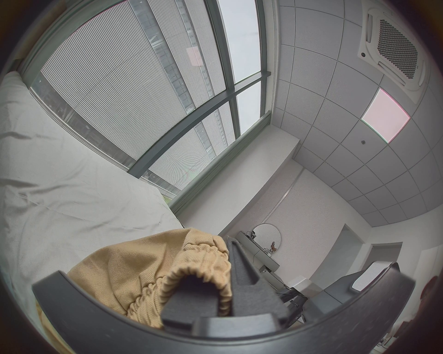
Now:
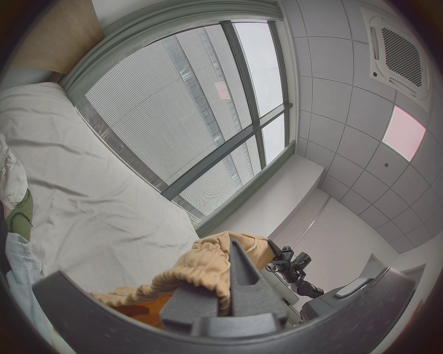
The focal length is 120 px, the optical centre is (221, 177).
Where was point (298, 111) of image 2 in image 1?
[276, 80]
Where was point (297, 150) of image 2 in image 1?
[273, 121]
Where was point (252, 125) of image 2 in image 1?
[226, 91]
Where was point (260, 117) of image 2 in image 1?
[235, 83]
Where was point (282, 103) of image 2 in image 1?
[260, 70]
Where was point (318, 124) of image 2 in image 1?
[296, 95]
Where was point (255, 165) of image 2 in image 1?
[229, 134]
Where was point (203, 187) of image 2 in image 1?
[174, 160]
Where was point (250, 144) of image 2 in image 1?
[223, 112]
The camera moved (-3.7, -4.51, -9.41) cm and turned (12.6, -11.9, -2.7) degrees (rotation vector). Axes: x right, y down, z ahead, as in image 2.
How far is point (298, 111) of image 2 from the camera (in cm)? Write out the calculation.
In image 1: (276, 80)
Lens distortion: too large to triangulate
Depth by eye ≈ 176.2 cm
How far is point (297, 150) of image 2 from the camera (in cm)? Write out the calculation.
In image 1: (273, 121)
Lens distortion: too large to triangulate
Depth by eye ≈ 245.6 cm
